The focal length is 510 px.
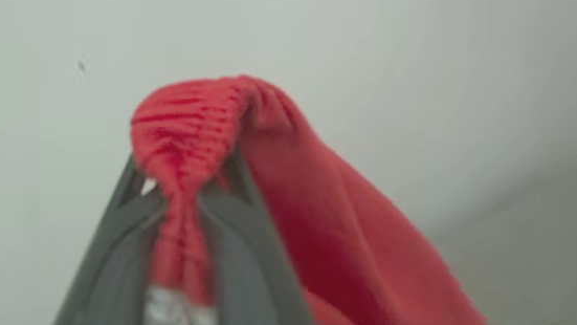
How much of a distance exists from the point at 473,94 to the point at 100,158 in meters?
0.461

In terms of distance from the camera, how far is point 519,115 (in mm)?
725

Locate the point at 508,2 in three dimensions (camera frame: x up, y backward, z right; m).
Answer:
(0.195, -0.664, 0.262)

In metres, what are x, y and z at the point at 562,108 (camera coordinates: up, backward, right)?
(0.075, -0.763, 0.362)

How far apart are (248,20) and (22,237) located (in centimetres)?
29.9

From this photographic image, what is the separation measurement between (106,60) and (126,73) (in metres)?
0.023

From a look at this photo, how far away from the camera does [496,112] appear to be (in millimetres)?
701

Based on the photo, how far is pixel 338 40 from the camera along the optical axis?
1.815 feet

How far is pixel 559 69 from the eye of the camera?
741 mm

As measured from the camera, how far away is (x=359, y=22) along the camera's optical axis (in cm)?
56.1

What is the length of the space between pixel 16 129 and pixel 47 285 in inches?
6.14

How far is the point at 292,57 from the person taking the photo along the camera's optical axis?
1.737 ft

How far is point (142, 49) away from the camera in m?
0.445

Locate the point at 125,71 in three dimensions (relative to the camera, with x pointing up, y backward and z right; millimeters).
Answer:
(82, -442, -148)

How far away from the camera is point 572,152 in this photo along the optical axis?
0.797 metres

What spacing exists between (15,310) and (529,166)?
2.178 feet

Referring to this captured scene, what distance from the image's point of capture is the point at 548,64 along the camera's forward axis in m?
0.726
